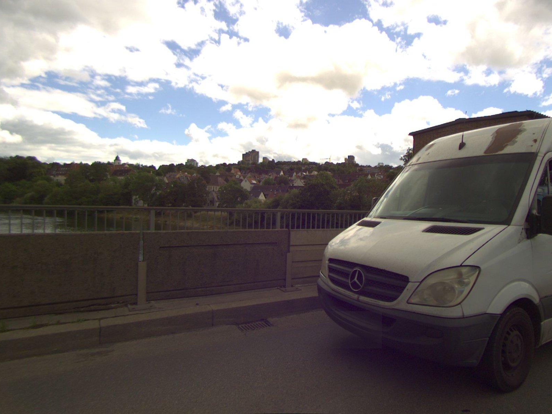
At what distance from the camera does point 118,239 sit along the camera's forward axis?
13.6 feet

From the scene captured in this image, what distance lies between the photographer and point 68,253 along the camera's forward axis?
3.91 meters

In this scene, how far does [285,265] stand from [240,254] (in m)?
0.74

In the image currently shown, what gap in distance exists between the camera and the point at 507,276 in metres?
2.88

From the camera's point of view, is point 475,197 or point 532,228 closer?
point 532,228

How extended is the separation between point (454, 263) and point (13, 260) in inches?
174

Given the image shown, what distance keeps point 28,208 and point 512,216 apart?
19.9 feet

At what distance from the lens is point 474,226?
3.33 m

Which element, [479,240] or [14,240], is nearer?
[479,240]

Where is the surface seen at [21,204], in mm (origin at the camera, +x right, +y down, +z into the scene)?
(-3609, -33, 4986)

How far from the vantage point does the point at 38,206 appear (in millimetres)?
5016

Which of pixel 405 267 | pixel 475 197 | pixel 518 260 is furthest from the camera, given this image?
pixel 475 197

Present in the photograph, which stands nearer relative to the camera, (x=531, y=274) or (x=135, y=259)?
(x=531, y=274)

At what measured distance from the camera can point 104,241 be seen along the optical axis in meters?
4.07

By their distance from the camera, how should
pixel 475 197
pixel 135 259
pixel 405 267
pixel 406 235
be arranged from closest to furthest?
pixel 405 267 → pixel 406 235 → pixel 135 259 → pixel 475 197

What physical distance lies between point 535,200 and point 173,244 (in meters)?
4.50

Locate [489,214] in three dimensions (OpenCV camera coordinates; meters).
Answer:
(2.12, 0.07, 3.28)

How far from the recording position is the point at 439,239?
11.1ft

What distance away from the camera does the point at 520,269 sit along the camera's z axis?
2900mm

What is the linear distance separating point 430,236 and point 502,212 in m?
0.73

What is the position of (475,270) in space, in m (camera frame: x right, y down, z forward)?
(1.80, 0.55, 2.97)

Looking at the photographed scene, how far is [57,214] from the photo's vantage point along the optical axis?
16.5ft

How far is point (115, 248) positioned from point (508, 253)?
415 cm
